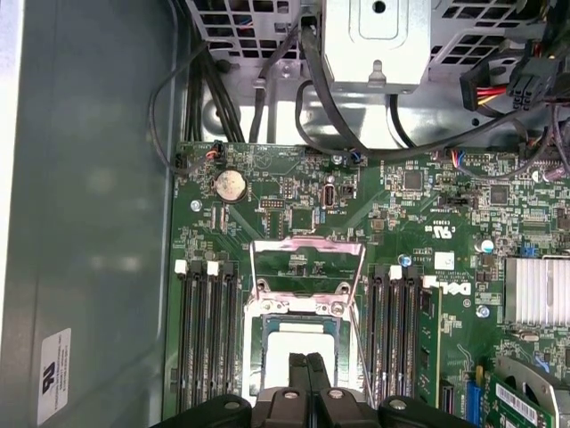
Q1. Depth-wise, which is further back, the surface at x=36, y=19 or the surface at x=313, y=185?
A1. surface at x=313, y=185

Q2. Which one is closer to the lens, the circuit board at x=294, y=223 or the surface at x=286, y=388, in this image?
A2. surface at x=286, y=388

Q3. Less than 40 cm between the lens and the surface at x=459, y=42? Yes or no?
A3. Yes.

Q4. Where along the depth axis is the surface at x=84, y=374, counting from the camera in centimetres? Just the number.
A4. 14.7

